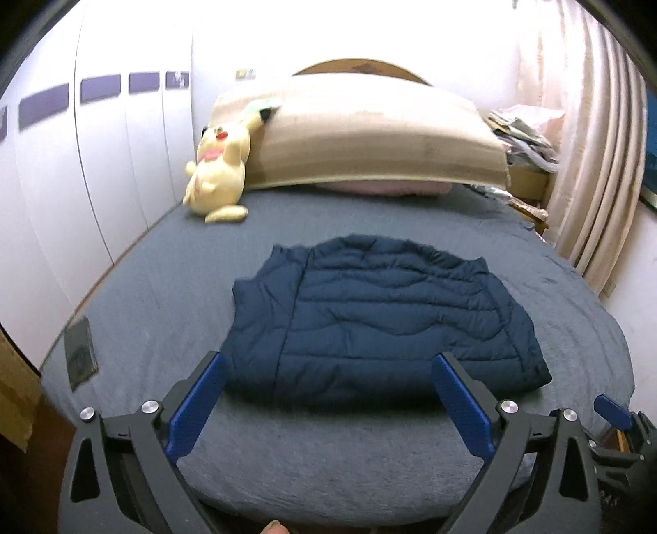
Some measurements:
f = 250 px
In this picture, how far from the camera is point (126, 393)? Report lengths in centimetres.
27.5 cm
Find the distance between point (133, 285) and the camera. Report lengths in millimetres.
459 mm
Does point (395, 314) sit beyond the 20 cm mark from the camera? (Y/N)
Y
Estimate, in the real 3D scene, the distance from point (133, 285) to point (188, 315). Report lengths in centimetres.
20.3 cm
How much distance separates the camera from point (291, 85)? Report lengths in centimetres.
72.0 cm
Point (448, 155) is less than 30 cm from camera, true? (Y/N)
N
